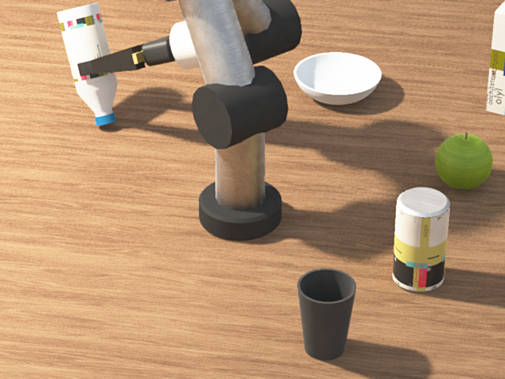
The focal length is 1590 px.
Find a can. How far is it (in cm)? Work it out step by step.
Position in the image: (420, 239)
Edges: (418, 291), (424, 187)
Apparent size = √((424 - 418)² + (291 - 187)²) = 104 px
Actual size ≈ 13.3 cm
Distance = focal length · actual size / apparent size = 1590 · 13.3 / 104 = 203.3 cm
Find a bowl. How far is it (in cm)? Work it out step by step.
Position in the image: (337, 77)
Edges: (295, 78), (379, 78)
Apparent size = 379 - 295 = 84 px
Actual size ≈ 12.9 cm
Distance = focal length · actual size / apparent size = 1590 · 12.9 / 84 = 244.2 cm
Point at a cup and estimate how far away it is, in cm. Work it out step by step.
Position in the image: (326, 311)
Edges: (327, 268), (327, 360)
Apparent size = 360 - 268 = 92 px
Actual size ≈ 11.0 cm
Distance = focal length · actual size / apparent size = 1590 · 11.0 / 92 = 190.1 cm
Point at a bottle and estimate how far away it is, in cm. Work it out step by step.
Position in the image: (88, 48)
Edges: (77, 8), (106, 123)
Apparent size = √((106 - 77)² + (123 - 8)²) = 119 px
Actual size ≈ 17.4 cm
Distance = focal length · actual size / apparent size = 1590 · 17.4 / 119 = 232.5 cm
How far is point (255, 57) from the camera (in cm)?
218.7
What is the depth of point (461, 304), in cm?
200.9
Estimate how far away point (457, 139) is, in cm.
220.6
